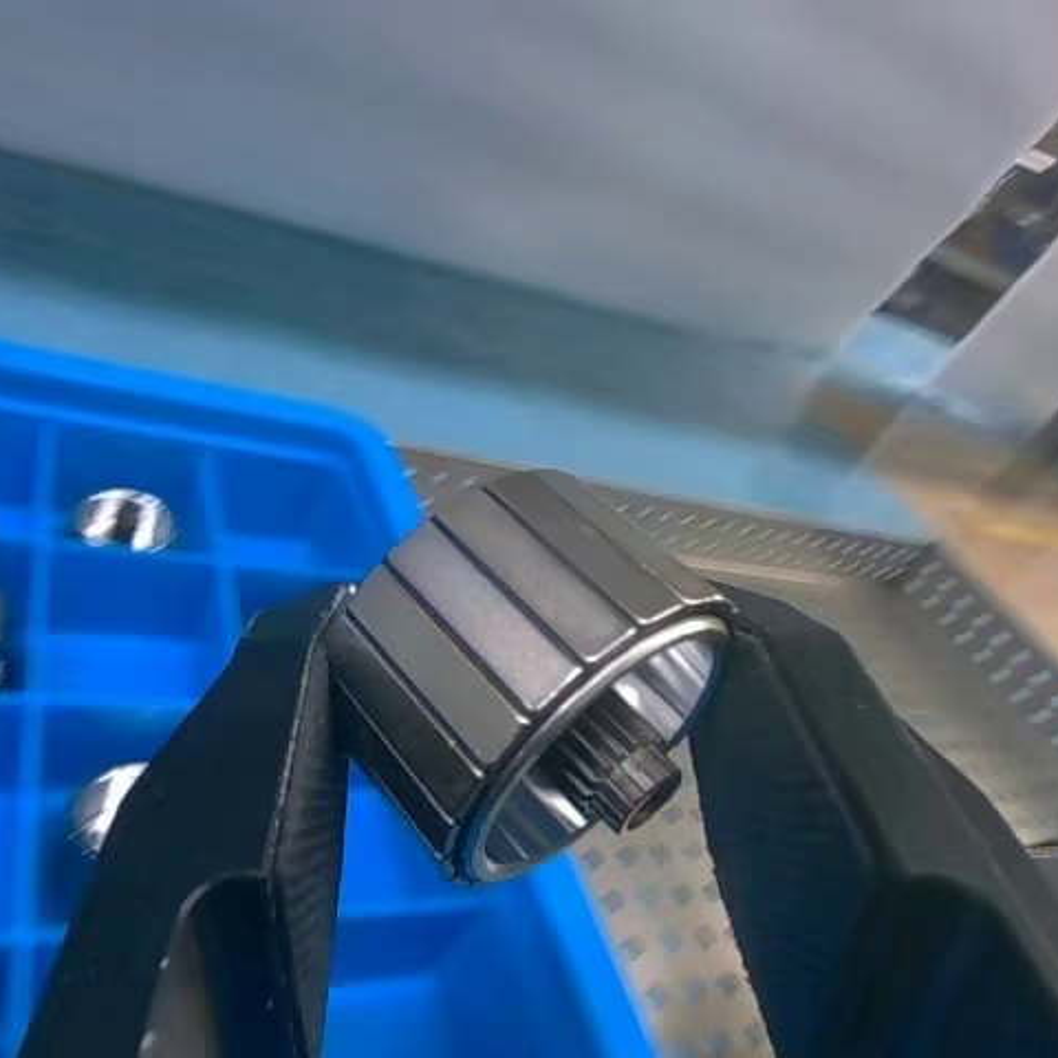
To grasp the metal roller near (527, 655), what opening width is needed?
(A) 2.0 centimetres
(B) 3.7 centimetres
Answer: (B) 3.7 centimetres
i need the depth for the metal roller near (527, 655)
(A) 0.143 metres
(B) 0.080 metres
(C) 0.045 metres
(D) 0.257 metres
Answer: (B) 0.080 metres
